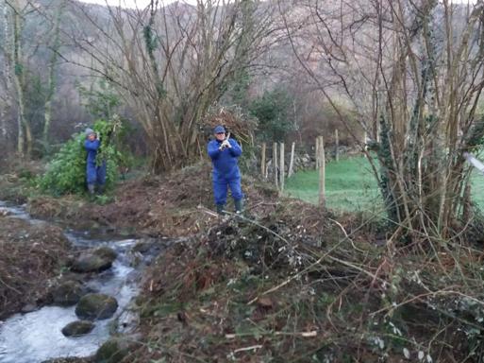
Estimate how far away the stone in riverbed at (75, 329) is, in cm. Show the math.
Endpoints: (62, 333), (93, 323)
Physical size ≈ 37.5 cm
Size in the image = √((93 − 62)² + (333 − 323)²) = 33 px
Focal length ≈ 520 px
Depth = focal length × physical size ÷ size in the image = 520 × 37.5 ÷ 33 = 590.9 cm
